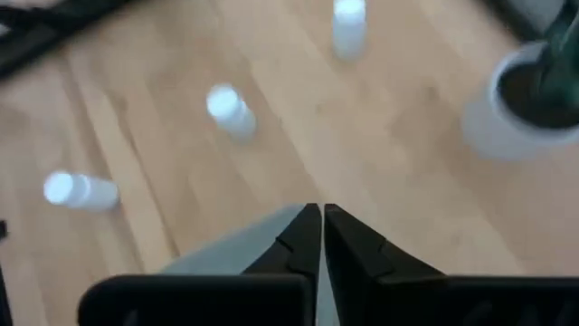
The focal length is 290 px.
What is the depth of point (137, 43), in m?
0.447
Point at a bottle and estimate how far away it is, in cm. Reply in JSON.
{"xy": [81, 191], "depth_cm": 33.0}
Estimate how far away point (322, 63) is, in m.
0.391
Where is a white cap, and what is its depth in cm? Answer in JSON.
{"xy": [223, 100], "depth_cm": 31.8}
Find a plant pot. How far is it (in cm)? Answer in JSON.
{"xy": [501, 136], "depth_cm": 28.2}
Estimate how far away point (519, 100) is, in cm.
27.3
